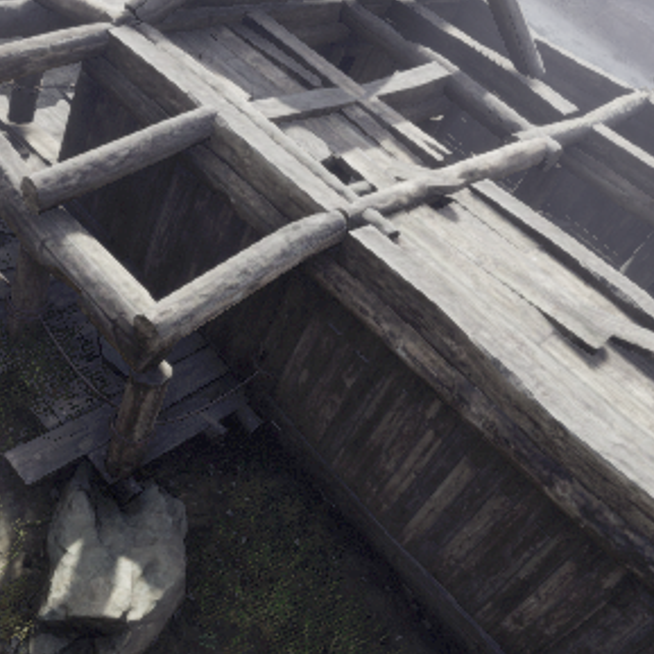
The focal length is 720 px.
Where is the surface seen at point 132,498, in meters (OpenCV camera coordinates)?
(-2.32, 2.04, 8.43)

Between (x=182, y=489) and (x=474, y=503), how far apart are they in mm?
3513

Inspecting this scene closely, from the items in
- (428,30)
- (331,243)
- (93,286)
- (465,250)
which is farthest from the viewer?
(428,30)

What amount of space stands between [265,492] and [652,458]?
4553 millimetres

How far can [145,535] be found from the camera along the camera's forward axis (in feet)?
26.1

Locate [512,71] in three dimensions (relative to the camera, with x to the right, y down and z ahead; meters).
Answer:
(3.20, -4.44, 12.84)

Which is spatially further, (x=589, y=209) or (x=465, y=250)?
(x=589, y=209)

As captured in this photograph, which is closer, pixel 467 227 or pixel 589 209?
pixel 467 227

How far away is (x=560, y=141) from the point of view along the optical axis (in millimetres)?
11658

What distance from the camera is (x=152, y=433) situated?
8050mm

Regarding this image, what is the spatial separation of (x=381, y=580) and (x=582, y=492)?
321cm

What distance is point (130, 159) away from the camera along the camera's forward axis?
819 centimetres

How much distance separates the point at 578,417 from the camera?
698 centimetres

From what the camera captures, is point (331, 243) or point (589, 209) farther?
point (589, 209)

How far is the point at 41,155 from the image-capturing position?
1207cm

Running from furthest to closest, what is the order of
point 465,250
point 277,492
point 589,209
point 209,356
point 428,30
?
point 589,209 → point 428,30 → point 209,356 → point 277,492 → point 465,250

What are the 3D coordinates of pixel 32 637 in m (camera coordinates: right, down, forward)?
(-3.02, 3.18, 7.24)

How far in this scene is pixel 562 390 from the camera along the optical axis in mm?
7279

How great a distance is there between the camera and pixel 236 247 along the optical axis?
9.11m

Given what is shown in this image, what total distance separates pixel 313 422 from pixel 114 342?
2.92 m

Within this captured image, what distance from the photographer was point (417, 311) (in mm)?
7584

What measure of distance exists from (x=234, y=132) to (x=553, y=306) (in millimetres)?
4198

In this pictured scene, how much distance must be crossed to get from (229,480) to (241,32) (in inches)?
261
